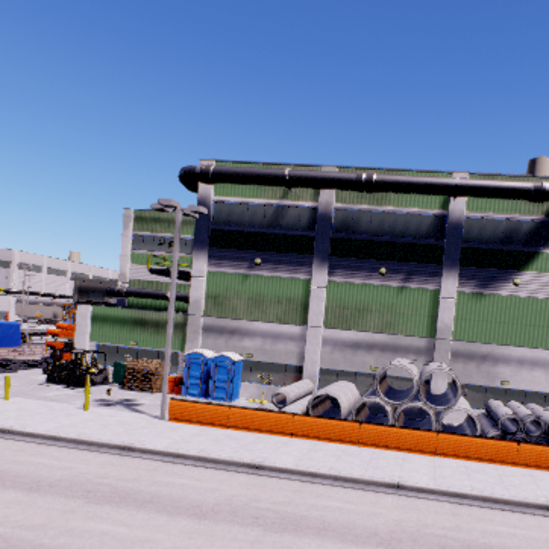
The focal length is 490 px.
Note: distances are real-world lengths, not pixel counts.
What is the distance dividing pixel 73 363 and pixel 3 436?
1203cm

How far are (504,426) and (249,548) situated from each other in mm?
16818

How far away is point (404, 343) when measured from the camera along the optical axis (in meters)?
28.7

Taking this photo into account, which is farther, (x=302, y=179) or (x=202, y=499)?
(x=302, y=179)

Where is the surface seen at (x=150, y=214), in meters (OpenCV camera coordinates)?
(-11.95, -5.59, 53.33)

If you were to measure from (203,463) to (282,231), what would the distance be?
1778 centimetres

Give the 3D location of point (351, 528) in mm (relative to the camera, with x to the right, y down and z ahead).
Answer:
(2035, 6816, 12035)

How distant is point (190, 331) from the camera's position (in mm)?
32799

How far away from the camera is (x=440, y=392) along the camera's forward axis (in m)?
27.4

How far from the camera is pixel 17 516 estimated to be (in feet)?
40.5

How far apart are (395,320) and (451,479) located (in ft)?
46.1

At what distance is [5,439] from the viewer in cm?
1935

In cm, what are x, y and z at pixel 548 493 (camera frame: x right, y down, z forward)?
(947, 755, 1467)

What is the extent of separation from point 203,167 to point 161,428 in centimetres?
1687

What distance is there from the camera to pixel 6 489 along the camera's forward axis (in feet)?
46.5

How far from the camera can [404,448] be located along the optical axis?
19.2 m

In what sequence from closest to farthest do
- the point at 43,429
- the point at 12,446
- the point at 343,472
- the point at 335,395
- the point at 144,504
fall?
the point at 144,504, the point at 343,472, the point at 12,446, the point at 43,429, the point at 335,395

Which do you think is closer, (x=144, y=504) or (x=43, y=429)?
(x=144, y=504)

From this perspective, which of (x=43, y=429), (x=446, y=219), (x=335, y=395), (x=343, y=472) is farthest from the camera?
(x=446, y=219)

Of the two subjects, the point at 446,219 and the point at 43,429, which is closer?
the point at 43,429

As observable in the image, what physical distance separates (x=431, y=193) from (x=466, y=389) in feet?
38.6

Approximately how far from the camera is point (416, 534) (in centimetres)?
1173

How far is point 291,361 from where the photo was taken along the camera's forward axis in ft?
101
